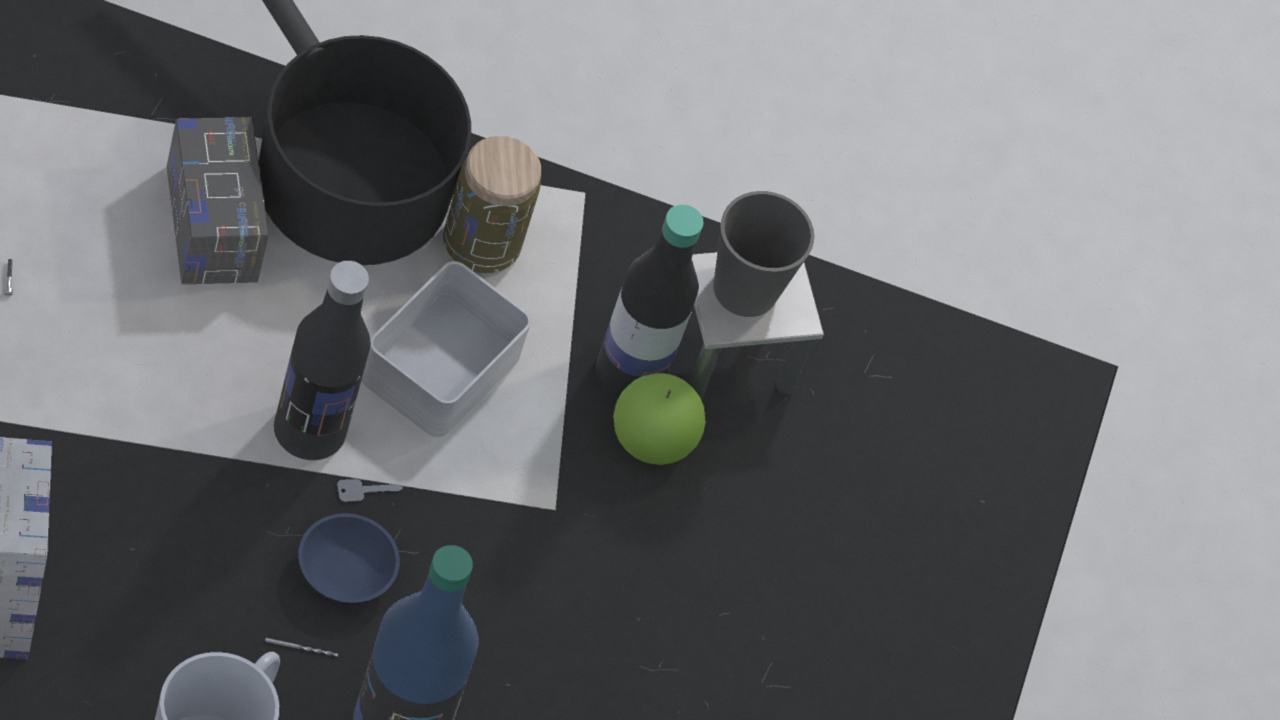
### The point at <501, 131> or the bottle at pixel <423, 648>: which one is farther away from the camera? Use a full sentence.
Depth comparison of the point at <501, 131> and the bottle at pixel <423, 648>: the farther is the point at <501, 131>.

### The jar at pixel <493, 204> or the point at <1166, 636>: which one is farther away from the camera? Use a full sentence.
Depth comparison of the jar at pixel <493, 204> and the point at <1166, 636>: the farther is the point at <1166, 636>.

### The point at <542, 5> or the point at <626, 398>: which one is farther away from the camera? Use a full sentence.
Depth comparison of the point at <542, 5> and the point at <626, 398>: the farther is the point at <542, 5>.

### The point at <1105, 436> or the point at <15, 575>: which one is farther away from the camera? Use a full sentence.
Depth comparison of the point at <1105, 436> and the point at <15, 575>: the farther is the point at <1105, 436>.

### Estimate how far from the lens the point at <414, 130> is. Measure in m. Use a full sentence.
Seen from the camera, the point at <414, 130> lies at a depth of 4.39 m.

